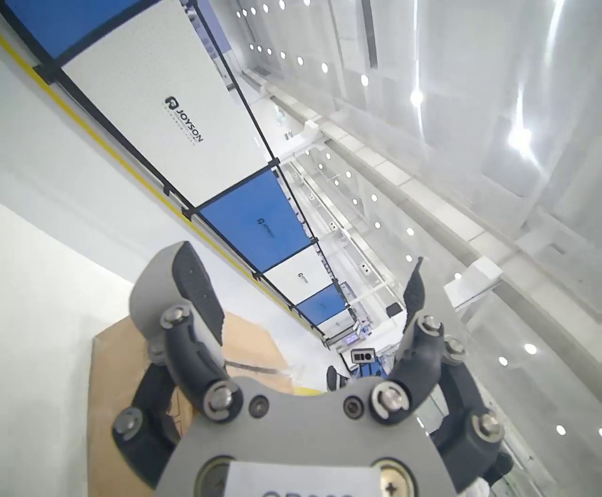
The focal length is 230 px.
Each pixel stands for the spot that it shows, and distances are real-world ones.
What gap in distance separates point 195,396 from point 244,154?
2.467m

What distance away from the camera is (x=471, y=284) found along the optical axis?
5462 millimetres

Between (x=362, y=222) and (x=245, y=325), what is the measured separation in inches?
354.18

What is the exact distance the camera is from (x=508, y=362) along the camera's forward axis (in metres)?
5.997

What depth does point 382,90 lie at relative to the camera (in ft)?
20.153

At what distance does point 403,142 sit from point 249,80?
737.5 cm

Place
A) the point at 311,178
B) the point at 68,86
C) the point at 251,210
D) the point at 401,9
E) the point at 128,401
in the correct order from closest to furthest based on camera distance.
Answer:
the point at 128,401, the point at 68,86, the point at 251,210, the point at 401,9, the point at 311,178

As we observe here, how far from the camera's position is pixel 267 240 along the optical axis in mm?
3138

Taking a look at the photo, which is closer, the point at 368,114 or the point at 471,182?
the point at 471,182

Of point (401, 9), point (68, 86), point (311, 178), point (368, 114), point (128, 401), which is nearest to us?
point (128, 401)

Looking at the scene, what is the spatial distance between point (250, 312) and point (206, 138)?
76.31 inches

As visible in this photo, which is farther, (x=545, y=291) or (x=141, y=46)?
(x=545, y=291)

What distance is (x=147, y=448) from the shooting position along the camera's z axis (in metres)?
0.063

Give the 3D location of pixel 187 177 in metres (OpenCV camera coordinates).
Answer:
(-1.189, -0.715, 2.203)

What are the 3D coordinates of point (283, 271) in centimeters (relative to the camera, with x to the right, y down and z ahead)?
(-37.3, 37.0, 370.1)

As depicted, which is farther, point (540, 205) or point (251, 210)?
point (540, 205)

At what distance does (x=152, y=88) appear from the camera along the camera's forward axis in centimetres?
164.9

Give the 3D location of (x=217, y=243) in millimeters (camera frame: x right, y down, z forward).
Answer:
(-1138, -67, 2864)

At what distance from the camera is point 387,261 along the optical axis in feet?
26.783

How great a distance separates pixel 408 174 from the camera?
709.7cm

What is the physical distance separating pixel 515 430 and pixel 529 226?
5490 mm

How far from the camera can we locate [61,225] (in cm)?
104.4

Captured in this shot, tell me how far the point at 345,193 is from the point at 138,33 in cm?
841.6
